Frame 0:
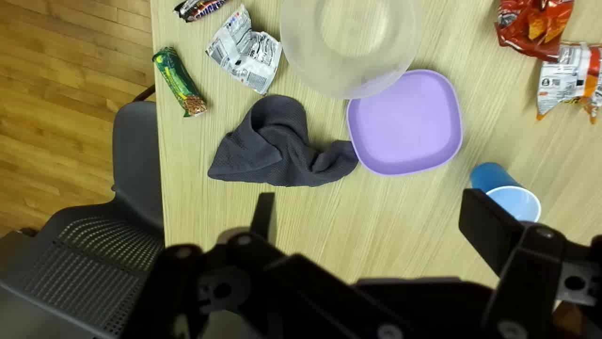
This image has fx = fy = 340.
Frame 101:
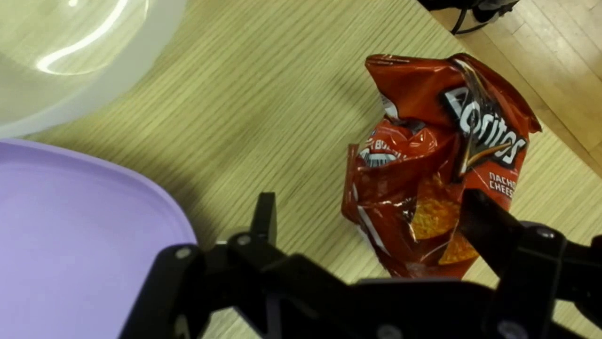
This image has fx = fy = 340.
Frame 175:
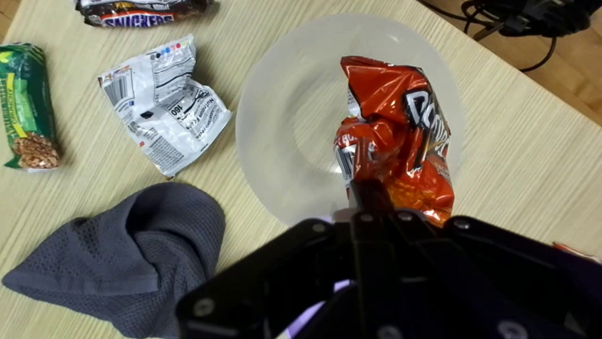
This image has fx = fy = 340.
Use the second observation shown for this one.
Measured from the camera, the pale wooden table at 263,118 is 0.23 metres away.
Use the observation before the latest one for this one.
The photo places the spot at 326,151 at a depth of 0.24 metres.
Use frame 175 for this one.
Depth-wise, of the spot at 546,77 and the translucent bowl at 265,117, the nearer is the translucent bowl at 265,117.
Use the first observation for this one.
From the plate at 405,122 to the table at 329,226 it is 0.28 metres.
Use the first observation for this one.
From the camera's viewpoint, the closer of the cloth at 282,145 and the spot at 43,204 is the cloth at 282,145.
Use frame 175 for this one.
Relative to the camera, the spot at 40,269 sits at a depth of 0.38 metres.
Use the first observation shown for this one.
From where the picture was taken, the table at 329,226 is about 0.76 metres away.
